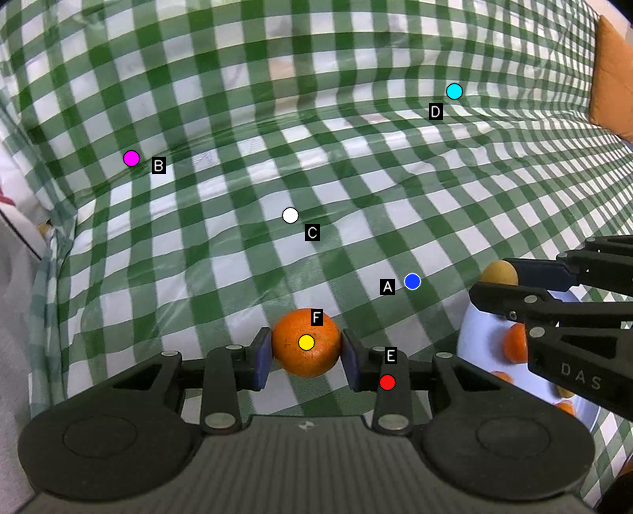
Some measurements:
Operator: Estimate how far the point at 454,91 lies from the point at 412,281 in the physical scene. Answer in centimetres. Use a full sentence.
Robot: The direct distance between the point at 412,281 and the point at 454,91 works out to 40.2 cm.
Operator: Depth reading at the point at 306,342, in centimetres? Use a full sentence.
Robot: From the lens, the point at 306,342 is about 13.5 cm away.
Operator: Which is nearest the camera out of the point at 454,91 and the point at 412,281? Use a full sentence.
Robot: In this photo, of the point at 454,91 and the point at 412,281, the one closer to the camera is the point at 412,281.
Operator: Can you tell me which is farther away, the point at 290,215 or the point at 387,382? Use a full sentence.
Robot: Between the point at 290,215 and the point at 387,382, the object deeper in the scene is the point at 290,215.
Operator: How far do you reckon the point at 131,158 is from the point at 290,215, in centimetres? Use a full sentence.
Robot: The point at 131,158 and the point at 290,215 sit about 22.8 cm from each other.
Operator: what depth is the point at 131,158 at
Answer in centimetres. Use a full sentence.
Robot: The point at 131,158 is at a depth of 31.1 cm.
